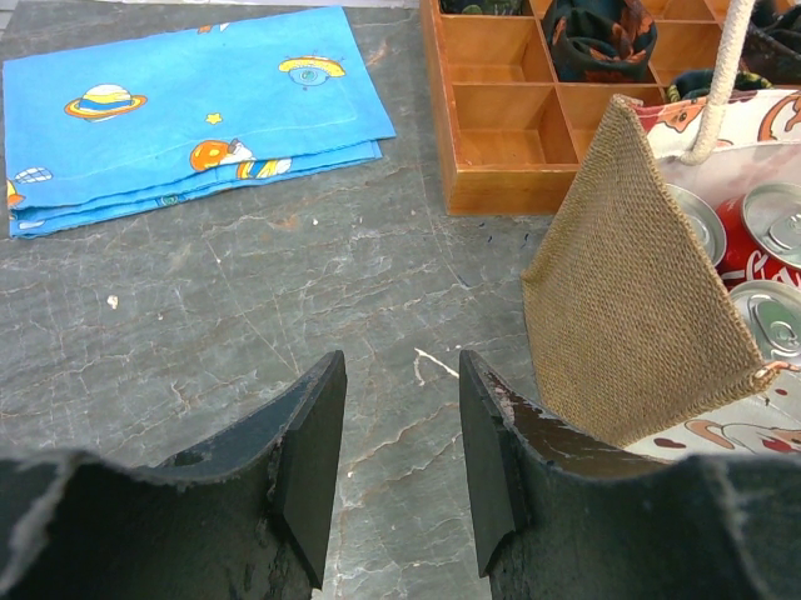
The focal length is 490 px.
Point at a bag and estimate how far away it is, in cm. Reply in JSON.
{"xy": [643, 346], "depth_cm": 21.0}
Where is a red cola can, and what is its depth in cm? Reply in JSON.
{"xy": [760, 219], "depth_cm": 23.4}
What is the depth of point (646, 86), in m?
0.372
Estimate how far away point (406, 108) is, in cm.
41.6
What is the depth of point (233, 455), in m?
0.075
